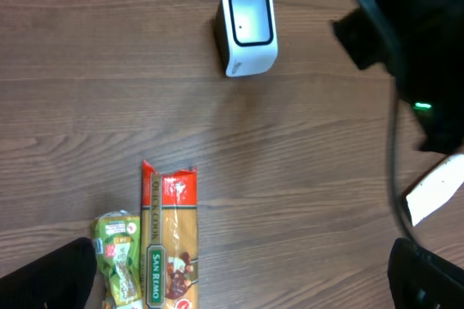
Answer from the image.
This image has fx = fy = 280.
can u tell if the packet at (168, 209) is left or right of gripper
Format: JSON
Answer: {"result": "left"}
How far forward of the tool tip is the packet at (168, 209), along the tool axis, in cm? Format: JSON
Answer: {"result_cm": 24.2}
